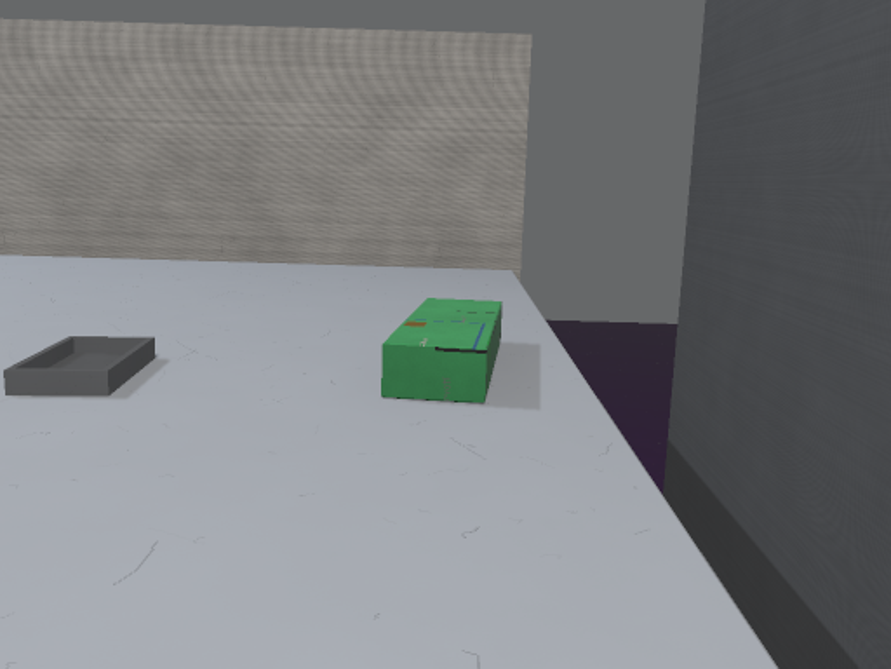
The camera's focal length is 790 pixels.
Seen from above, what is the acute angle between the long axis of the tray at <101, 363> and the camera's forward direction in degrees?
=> 5
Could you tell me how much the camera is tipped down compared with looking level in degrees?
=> 11
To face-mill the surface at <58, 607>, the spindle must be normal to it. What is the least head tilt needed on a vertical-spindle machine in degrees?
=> 0
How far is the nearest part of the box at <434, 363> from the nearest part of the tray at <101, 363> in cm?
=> 14
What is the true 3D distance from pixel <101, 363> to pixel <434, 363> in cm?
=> 20
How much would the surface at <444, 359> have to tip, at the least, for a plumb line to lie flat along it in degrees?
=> 0
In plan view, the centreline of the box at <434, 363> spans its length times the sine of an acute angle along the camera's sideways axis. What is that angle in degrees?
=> 6
